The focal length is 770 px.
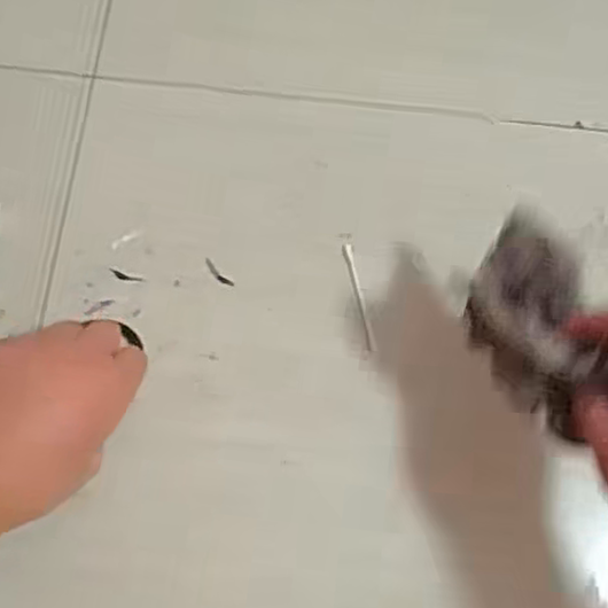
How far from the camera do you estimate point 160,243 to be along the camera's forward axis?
50.9 cm

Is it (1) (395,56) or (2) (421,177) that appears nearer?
(2) (421,177)

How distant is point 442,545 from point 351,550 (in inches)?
2.25

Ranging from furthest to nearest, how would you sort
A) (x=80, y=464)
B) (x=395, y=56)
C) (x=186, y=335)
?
1. (x=395, y=56)
2. (x=186, y=335)
3. (x=80, y=464)

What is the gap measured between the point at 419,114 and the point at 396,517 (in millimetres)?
269

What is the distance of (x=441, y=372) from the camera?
496 mm

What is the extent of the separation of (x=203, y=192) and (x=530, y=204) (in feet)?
0.722

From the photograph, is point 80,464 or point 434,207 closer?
point 80,464

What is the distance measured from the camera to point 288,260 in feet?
1.667

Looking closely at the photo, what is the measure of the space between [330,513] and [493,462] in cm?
10.9

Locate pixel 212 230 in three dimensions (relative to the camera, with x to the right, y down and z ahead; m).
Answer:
(-0.060, -0.049, 0.512)

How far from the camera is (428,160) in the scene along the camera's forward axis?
51.9 centimetres

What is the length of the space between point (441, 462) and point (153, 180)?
26.6 centimetres

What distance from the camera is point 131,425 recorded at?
1.580 ft

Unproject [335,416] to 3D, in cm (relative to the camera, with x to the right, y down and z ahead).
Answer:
(2.0, 7.2, 49.6)

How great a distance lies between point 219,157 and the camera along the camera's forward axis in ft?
1.733

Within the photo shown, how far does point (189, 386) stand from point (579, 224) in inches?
10.88

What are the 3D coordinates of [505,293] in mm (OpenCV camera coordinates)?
(106, -6, 405)

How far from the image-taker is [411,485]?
49.6cm

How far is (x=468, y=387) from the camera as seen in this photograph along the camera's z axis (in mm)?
498

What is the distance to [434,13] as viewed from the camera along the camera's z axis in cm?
65.5

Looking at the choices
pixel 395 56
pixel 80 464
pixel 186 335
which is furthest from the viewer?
pixel 395 56

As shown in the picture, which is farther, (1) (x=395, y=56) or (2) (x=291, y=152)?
(1) (x=395, y=56)
